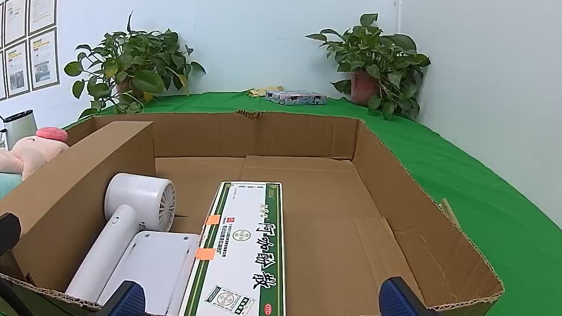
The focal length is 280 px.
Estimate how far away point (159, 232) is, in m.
0.231
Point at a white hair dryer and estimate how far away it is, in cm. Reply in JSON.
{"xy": [136, 211], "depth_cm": 23.5}
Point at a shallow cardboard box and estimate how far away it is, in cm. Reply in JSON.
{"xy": [420, 197], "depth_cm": 22.4}
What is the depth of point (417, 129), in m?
0.777
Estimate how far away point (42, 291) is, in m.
0.111
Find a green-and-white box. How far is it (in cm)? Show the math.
Pixel: (251, 248)
Endpoints: (196, 251), (283, 252)
Size in the image = sqrt((283 - 196)^2 + (252 - 251)^2) = 87 px
Real size ≈ 6.1 cm
Depth = focal length * real size / size in the image = 280 * 6.1 / 87 = 19.6 cm
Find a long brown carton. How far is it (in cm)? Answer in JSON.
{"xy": [76, 184], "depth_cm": 18.8}
